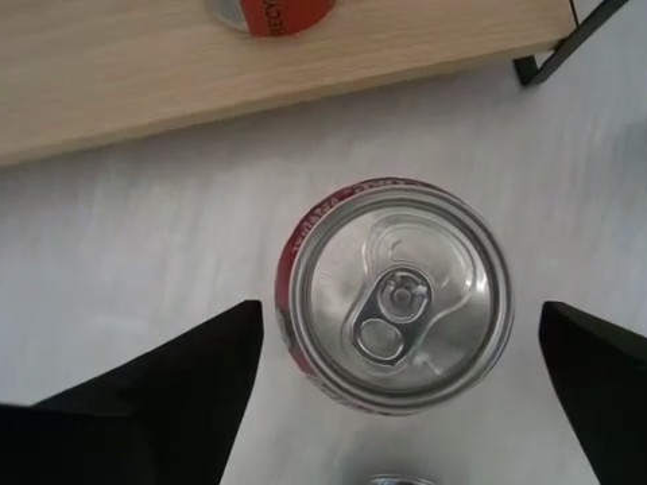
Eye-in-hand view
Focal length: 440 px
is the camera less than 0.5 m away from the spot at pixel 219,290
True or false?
true

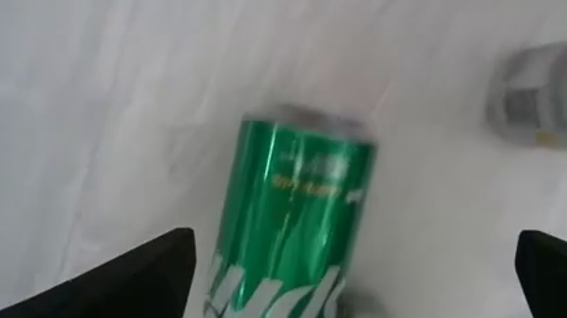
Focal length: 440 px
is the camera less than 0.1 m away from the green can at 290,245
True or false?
false

